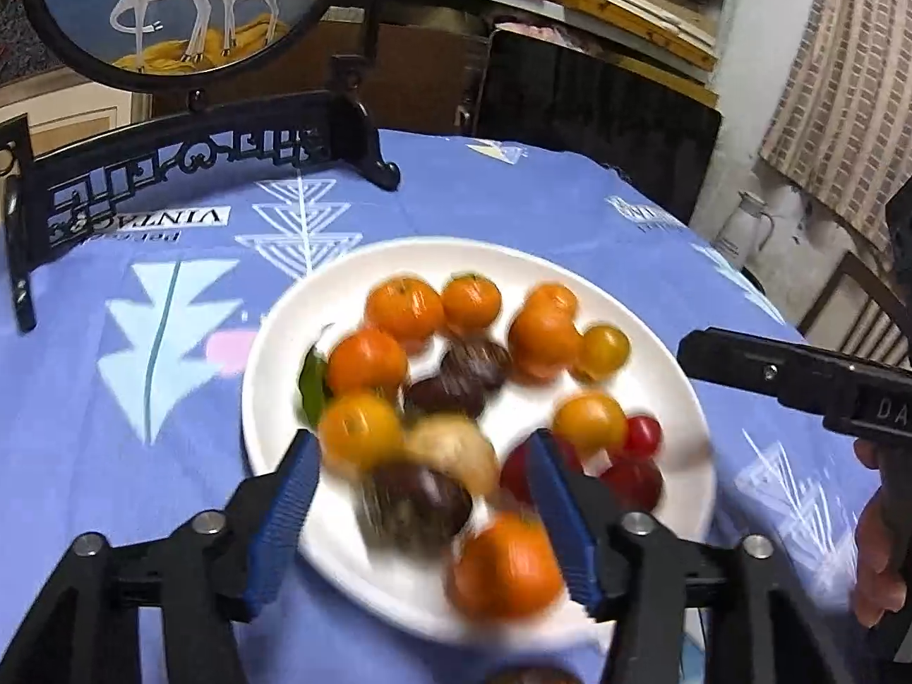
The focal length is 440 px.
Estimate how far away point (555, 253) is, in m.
0.408
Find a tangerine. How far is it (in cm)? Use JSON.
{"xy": [367, 358], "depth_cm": 20.1}
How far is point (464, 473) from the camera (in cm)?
17.3
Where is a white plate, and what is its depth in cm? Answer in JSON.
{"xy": [394, 588], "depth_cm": 14.4}
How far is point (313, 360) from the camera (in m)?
0.200
